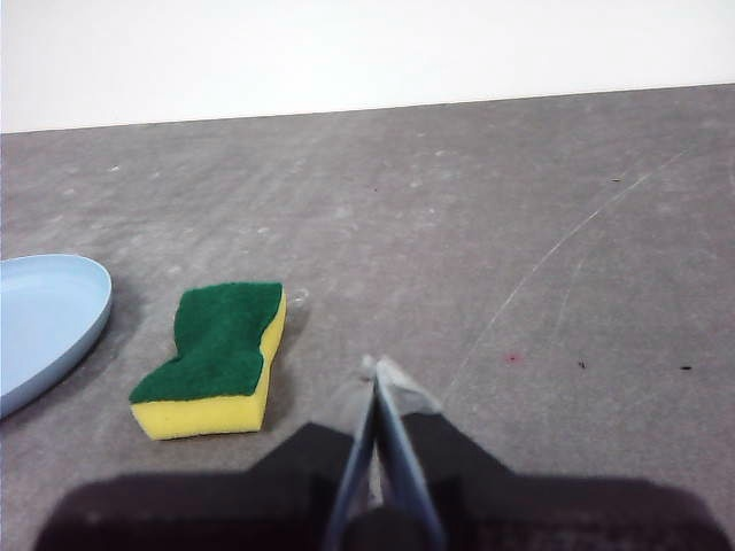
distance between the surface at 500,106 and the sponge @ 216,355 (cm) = 57.2
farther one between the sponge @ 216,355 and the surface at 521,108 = surface at 521,108
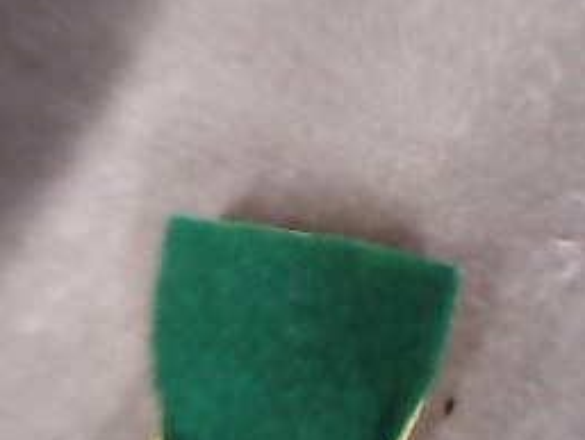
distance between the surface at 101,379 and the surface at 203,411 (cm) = 4.3
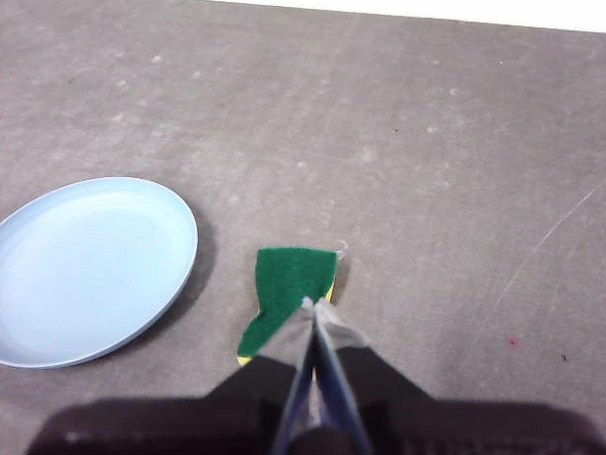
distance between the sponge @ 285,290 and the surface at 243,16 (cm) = 56.5
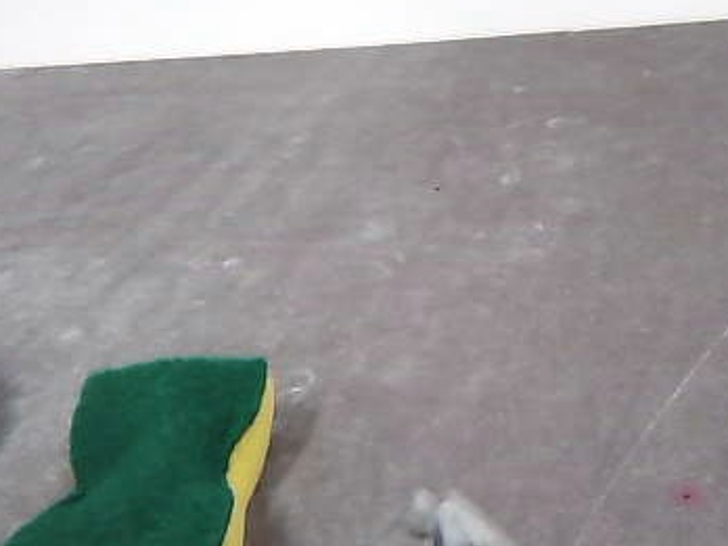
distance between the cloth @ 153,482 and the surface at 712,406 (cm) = 19.3
